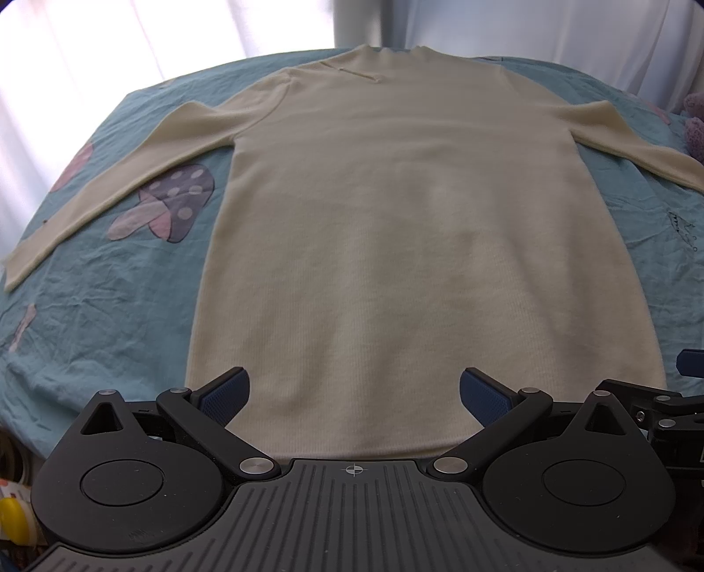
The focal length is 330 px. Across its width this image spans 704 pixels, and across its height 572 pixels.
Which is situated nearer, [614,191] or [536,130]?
[614,191]

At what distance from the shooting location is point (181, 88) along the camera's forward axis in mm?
466

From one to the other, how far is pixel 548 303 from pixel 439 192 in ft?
0.436

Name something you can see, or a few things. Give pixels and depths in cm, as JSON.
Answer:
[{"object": "cream long-sleeved knit dress", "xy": [418, 229], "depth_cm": 25.5}, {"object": "teal bedsheet", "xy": [110, 317], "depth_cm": 24.9}]

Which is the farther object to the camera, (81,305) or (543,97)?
(543,97)

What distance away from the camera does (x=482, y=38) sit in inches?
19.02

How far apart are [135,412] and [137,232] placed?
0.292m

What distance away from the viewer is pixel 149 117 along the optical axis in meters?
0.435

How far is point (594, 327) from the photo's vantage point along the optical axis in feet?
0.651

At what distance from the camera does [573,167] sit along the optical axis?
28.1cm

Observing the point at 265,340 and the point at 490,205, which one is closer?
the point at 265,340

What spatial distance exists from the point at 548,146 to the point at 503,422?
35.2cm

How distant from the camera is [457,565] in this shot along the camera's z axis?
0.113 feet

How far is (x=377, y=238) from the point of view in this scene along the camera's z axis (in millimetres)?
254

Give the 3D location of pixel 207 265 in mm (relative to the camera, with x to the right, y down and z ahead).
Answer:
(-120, -22, 254)

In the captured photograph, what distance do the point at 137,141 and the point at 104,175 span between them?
0.269 feet

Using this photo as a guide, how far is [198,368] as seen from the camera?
0.210m

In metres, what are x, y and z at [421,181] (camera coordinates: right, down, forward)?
(0.063, -0.100, 0.282)
